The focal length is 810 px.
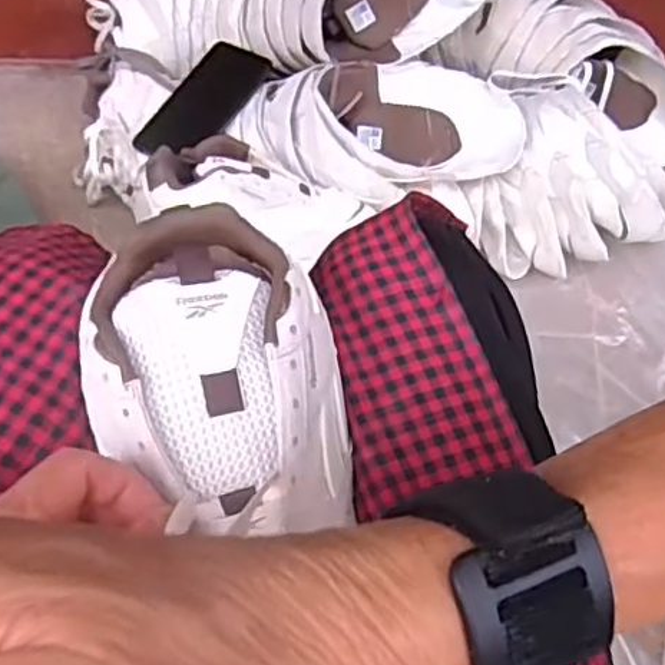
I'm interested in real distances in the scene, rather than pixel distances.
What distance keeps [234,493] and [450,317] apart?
0.137 metres

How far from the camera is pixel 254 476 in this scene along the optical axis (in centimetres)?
34.4

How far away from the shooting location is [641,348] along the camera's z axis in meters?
0.859

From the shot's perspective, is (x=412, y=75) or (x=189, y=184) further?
(x=412, y=75)

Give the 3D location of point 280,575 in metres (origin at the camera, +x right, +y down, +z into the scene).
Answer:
(-0.009, 0.044, 0.148)

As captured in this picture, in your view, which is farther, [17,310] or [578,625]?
[17,310]

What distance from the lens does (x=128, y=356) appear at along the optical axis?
35.0cm

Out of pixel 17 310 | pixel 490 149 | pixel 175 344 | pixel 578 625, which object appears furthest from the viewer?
pixel 490 149

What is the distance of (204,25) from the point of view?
2.945 feet

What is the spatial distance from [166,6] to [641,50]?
0.538m

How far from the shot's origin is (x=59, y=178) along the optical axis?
37.83 inches

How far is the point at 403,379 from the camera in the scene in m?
0.391

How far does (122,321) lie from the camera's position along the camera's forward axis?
36.0cm

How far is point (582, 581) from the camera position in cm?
16.2

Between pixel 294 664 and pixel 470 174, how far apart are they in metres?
0.723

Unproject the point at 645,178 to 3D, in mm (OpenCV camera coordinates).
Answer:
(344, -169, 856)

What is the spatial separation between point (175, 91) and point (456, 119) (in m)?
0.297

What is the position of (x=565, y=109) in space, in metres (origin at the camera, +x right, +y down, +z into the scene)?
(0.249, -0.238, 0.841)

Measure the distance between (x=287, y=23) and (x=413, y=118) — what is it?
0.541 feet

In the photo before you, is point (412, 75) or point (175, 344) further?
point (412, 75)

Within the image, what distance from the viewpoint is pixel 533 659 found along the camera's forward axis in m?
0.154

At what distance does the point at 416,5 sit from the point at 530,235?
27.9 centimetres

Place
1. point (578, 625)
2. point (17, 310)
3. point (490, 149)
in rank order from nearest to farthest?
point (578, 625), point (17, 310), point (490, 149)
